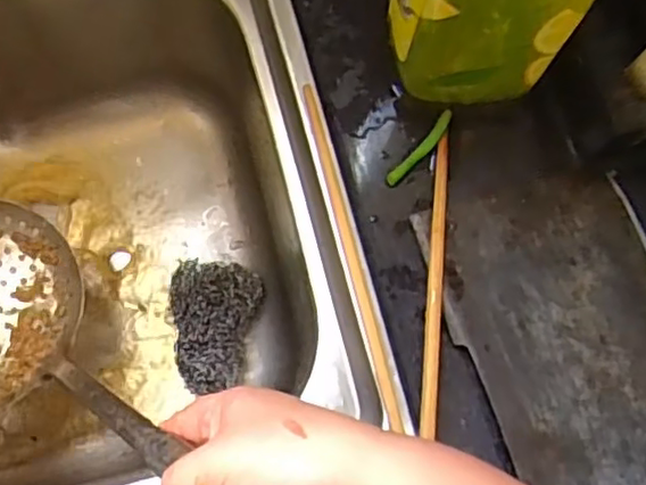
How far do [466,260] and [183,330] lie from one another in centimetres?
23.2

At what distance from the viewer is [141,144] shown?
59.2 centimetres

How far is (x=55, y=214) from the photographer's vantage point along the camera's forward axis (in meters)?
0.578

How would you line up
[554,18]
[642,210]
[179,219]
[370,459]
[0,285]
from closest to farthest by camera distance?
[370,459]
[554,18]
[642,210]
[0,285]
[179,219]

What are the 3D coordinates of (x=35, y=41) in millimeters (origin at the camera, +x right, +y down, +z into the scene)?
(-204, -143, 495)

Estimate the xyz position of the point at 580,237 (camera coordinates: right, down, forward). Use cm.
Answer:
(14.1, -0.3, 40.5)

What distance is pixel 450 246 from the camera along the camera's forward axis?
1.304 feet

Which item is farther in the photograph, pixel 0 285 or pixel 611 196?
pixel 0 285

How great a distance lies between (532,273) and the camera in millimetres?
397

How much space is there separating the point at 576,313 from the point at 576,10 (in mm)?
156

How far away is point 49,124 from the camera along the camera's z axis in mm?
588

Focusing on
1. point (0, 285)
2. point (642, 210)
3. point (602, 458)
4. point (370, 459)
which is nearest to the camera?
point (370, 459)

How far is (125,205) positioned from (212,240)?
8.2 cm

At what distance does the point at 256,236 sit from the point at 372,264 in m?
0.182

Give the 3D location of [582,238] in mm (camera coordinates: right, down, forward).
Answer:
(142, -2, 404)

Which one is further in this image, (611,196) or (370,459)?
(611,196)

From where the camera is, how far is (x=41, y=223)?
49.3cm

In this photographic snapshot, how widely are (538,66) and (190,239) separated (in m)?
0.308

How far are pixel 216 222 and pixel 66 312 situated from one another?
0.146 metres

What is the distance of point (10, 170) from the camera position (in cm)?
58.7

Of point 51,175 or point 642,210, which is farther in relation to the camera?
point 51,175

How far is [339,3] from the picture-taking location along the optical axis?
0.441 metres

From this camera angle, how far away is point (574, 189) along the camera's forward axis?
41.4 cm
